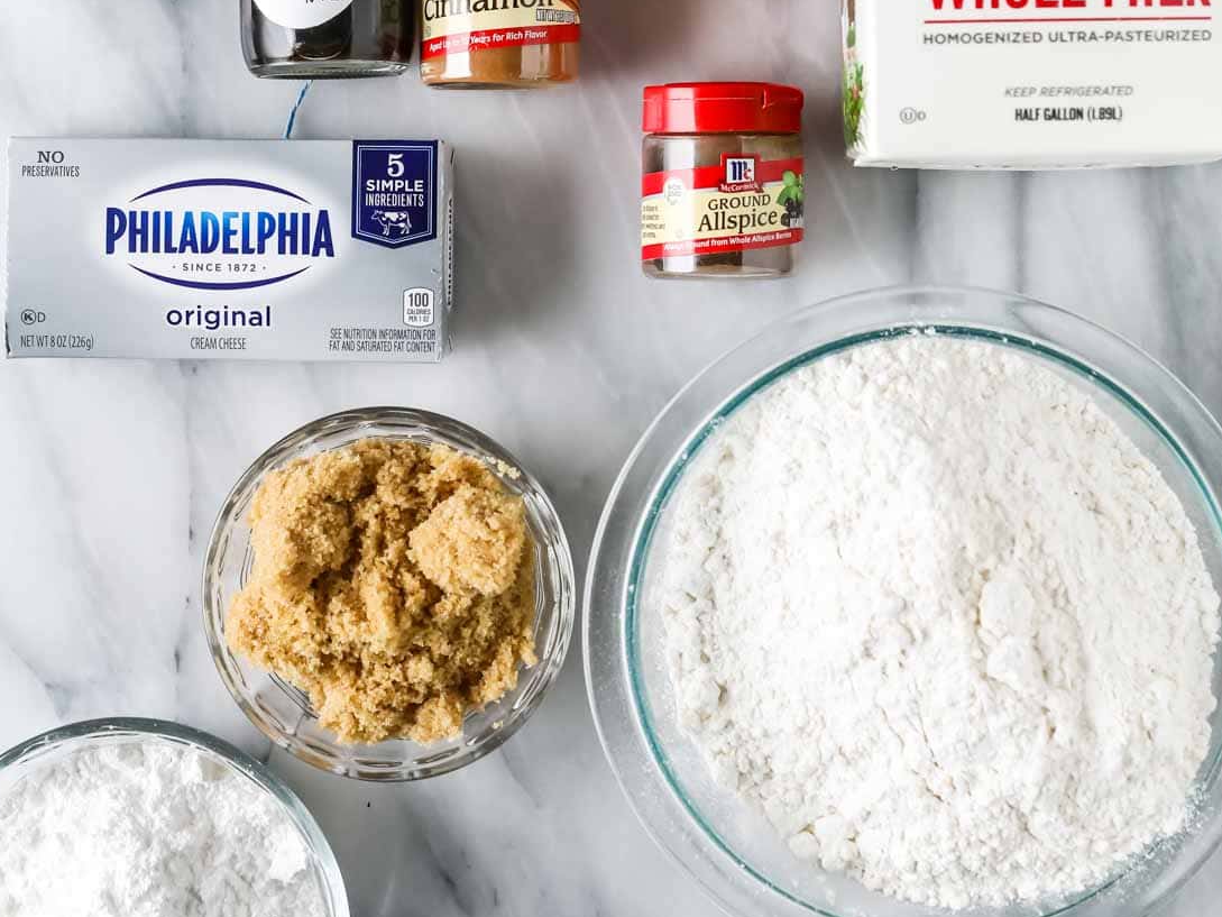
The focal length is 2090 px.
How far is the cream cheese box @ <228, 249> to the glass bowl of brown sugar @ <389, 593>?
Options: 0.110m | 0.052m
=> 0.110m
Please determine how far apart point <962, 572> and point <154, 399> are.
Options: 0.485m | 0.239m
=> 0.239m
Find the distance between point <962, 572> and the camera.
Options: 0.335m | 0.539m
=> 0.539m
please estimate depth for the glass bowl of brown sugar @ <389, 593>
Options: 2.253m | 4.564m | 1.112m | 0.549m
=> 0.549m
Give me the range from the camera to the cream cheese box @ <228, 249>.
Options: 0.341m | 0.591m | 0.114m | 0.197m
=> 0.591m
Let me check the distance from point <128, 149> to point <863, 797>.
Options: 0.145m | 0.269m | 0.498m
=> 0.269m
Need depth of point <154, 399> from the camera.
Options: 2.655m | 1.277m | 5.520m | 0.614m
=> 0.614m
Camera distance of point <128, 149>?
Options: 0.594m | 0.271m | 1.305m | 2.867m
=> 0.594m
